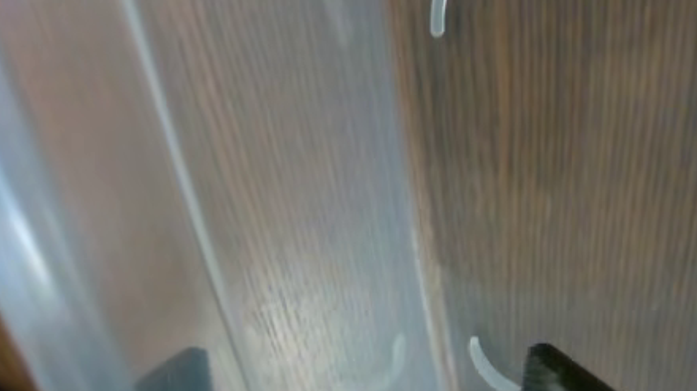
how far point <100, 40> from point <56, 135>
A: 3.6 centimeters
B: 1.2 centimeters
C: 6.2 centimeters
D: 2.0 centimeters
A
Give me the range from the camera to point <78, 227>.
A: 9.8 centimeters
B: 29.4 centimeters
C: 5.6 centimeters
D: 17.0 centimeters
D
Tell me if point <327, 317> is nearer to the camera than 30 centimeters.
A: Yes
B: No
A
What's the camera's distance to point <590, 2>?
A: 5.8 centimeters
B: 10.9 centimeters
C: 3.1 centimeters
B
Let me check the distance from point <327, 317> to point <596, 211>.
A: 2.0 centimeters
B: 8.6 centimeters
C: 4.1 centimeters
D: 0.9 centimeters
B
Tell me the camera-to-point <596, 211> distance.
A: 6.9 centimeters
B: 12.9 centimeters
B
